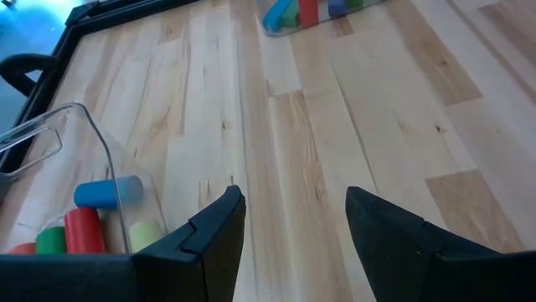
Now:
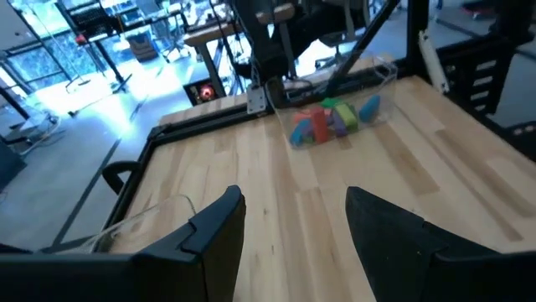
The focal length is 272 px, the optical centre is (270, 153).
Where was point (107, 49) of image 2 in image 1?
out of view
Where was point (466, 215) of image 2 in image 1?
[520, 133]
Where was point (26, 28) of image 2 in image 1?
out of view
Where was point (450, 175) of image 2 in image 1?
[498, 74]
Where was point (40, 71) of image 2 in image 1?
out of view
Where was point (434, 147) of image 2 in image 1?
[476, 31]
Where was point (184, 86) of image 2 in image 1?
out of view
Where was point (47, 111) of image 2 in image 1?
out of view
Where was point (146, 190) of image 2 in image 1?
[66, 95]
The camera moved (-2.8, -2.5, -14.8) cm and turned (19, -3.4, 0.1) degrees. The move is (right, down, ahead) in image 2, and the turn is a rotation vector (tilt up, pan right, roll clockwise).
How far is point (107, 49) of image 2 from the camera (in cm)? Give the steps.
Match in image 1: out of view, so can't triangulate
Depth by eye: about 450.5 cm
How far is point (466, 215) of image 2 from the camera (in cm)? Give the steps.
Match in image 1: (520, 133)
Lens distortion: small
Corrected for the turn = (520, 133) rotated by (-19, 3.4, -0.1) degrees = (560, 226)
Shift in x = 560 - 466 = 94 px
Pixels from centre = 560 - 270 = 290 px
Depth = (focal length * move right - pixels from centre * move ahead) / shift = (272 * (-2.8) - 290 * (-14.8)) / 94 = (-761.6 - (-4292)) / 94 = 3530.4 / 94 = 37.6 cm
